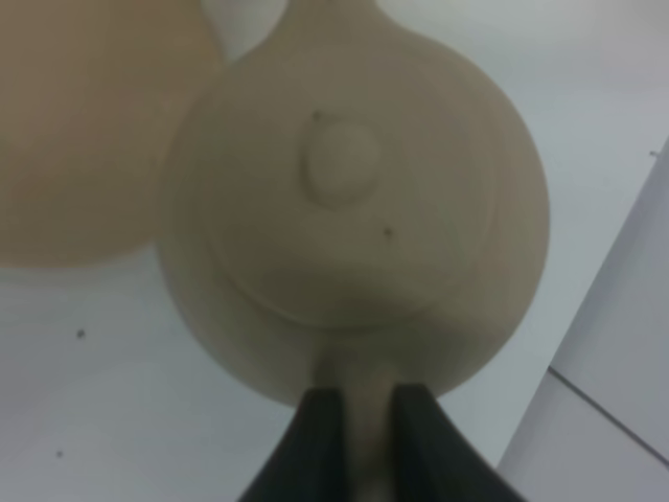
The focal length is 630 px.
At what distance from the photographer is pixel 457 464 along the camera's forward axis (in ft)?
0.282

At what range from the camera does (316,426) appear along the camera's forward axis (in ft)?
0.322

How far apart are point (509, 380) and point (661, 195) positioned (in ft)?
0.531

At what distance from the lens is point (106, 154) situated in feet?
0.723

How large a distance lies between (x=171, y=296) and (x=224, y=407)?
7.7cm

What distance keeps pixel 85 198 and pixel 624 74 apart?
0.974 feet

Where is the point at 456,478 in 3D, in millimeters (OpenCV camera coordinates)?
(16, 29, 83)

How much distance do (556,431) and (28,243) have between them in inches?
15.48

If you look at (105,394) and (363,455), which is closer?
(363,455)

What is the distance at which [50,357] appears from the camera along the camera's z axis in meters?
0.254

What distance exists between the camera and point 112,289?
0.253 meters

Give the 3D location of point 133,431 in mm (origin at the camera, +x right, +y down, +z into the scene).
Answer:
(-92, 81, 293)

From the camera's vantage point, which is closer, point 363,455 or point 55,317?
point 363,455

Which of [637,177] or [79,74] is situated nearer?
[79,74]

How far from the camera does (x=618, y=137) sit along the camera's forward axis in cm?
38.2

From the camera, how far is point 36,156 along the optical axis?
0.686 ft

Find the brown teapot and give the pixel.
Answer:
[355,200]

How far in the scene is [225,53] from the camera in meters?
0.229
